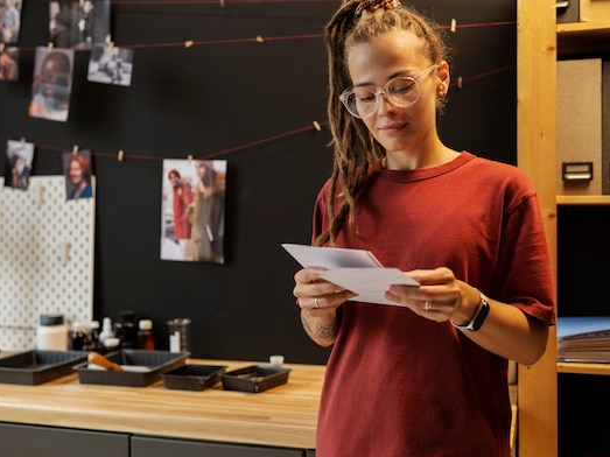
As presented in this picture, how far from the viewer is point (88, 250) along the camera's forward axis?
8.60 feet

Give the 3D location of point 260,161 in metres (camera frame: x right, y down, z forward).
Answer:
(-0.15, -0.23, 2.46)

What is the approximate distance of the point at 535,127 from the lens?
1.74 metres

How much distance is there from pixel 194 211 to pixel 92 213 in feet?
1.37

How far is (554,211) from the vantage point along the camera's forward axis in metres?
1.74

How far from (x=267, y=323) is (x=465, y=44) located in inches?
44.3

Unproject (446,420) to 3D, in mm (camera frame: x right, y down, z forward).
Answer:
(248, 337, 1256)

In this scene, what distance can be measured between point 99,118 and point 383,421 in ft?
5.88

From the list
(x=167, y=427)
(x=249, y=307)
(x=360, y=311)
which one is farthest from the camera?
(x=249, y=307)

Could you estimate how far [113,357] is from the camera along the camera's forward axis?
7.75 ft

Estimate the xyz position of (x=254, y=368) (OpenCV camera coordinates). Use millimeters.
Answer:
(-161, 451, 2274)

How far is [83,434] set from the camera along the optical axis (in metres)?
1.92

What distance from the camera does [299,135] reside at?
2.41m

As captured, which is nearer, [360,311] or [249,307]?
[360,311]

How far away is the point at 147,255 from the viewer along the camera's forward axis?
2.58m

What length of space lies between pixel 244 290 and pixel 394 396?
1.26 m

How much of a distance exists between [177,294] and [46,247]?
1.84ft

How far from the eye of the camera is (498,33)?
7.27 feet

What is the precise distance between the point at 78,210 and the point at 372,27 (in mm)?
1665

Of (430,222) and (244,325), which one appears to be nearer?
(430,222)

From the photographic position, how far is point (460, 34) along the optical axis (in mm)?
2243

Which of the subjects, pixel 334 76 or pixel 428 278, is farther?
pixel 334 76

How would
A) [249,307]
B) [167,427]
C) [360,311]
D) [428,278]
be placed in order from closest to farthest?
[428,278] < [360,311] < [167,427] < [249,307]
